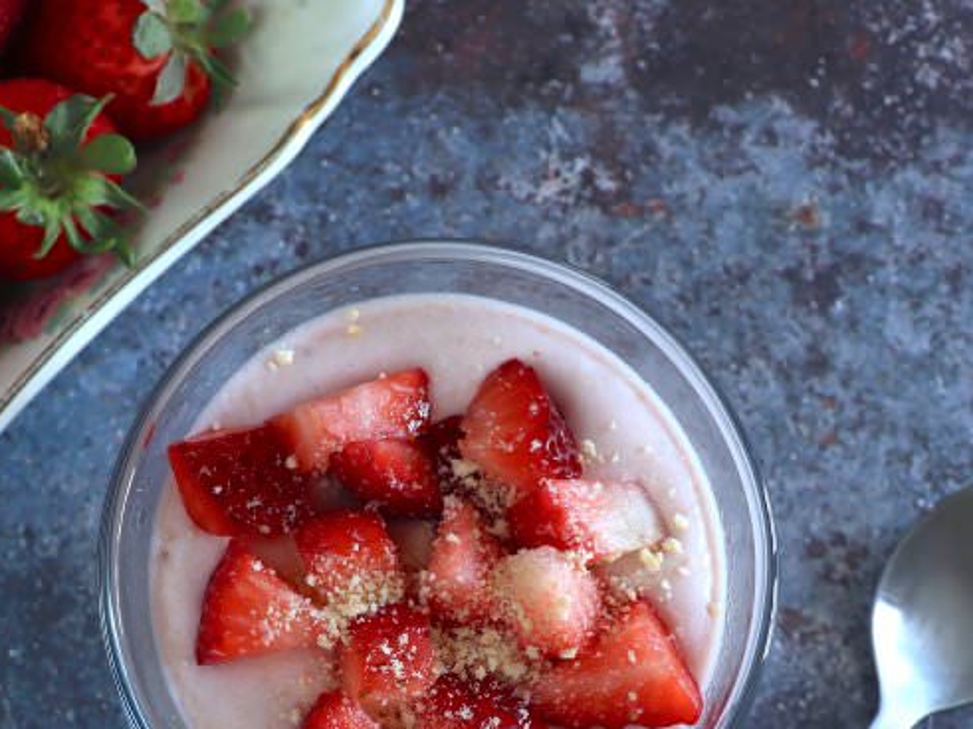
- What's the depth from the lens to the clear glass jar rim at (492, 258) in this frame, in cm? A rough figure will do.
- 33 cm
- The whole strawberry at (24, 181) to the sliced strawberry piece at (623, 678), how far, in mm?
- 105 mm
